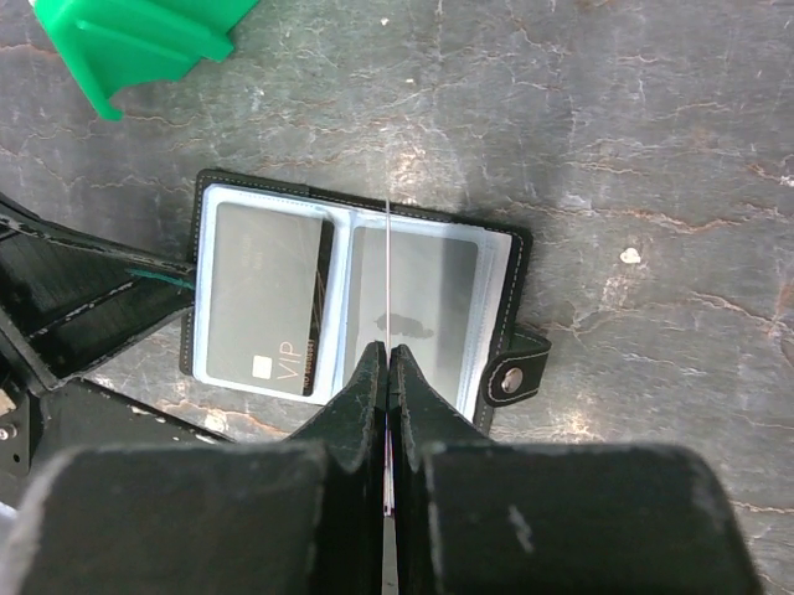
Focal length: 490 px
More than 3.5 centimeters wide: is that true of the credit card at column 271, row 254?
yes
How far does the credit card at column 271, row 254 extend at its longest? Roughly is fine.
8 centimeters
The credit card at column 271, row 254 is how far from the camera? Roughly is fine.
22 centimeters
